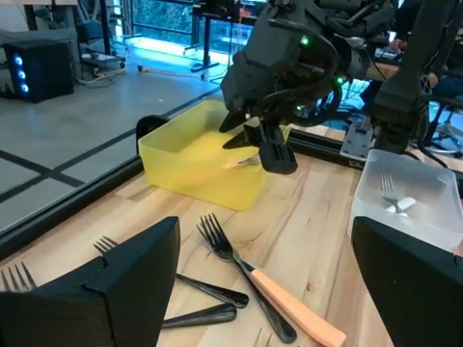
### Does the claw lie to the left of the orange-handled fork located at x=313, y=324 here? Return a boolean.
True

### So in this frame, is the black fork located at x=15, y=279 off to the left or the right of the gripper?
left

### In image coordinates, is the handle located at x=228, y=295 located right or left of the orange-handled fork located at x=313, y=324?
left

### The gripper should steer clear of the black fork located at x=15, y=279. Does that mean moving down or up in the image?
up

